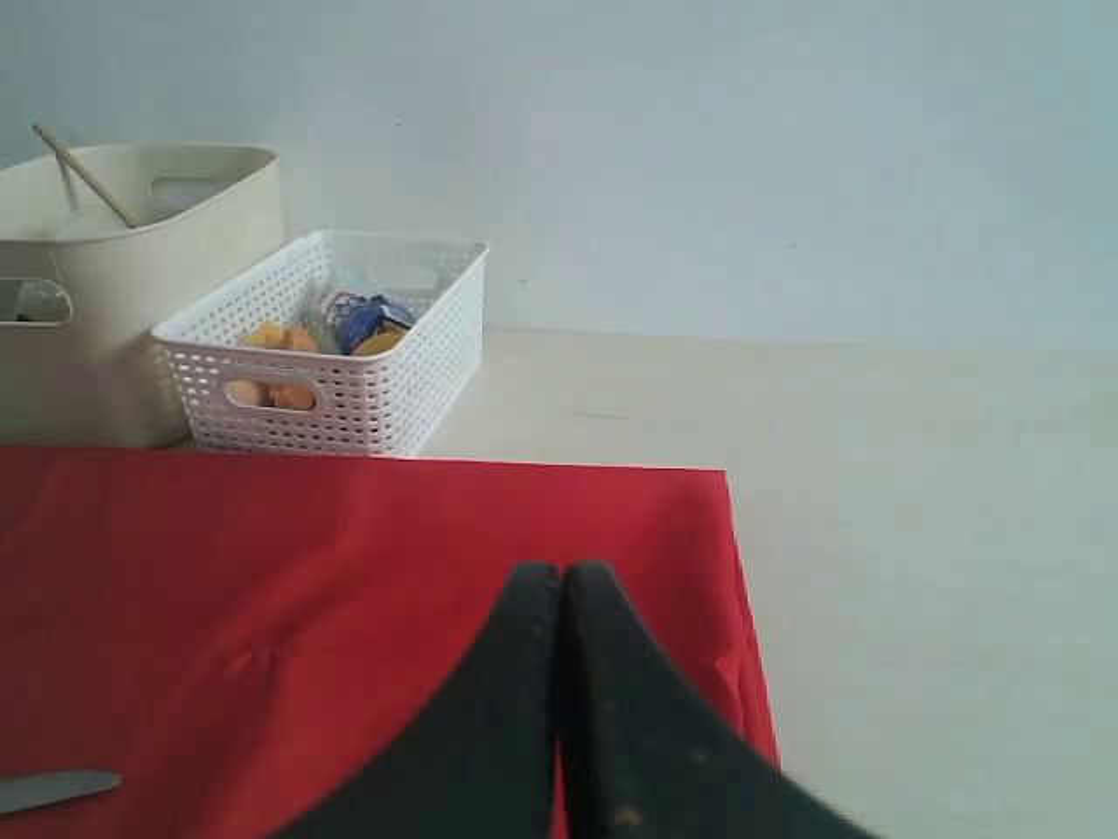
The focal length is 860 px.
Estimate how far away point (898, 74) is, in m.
0.57
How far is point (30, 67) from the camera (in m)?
0.67
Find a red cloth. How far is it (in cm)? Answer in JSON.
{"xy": [227, 624], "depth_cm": 39.4}
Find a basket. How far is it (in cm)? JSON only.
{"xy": [381, 402], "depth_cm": 48.1}
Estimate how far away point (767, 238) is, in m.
0.64
